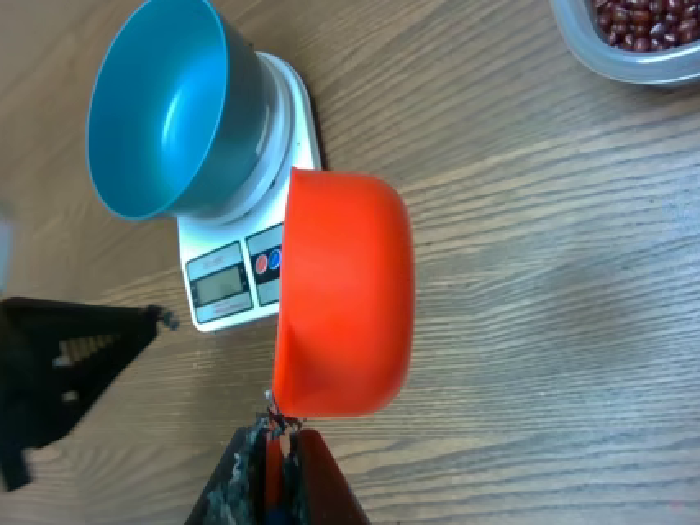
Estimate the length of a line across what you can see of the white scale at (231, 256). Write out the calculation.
Actual size: about 22.2 cm
Edges: (208, 331), (287, 65)
Size in pixels = sqrt((287 - 208)^2 + (331 - 65)^2) = 277 px
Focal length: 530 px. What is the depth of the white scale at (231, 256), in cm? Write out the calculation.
Depth = focal length * actual size / size in pixels = 530 * 22.2 / 277 = 42.5 cm
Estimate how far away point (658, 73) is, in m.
0.21
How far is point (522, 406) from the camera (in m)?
0.30
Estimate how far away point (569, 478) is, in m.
0.28
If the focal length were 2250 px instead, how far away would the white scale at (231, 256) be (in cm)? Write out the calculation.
Depth = focal length * actual size / size in pixels = 2250 * 22.2 / 277 = 180.3 cm
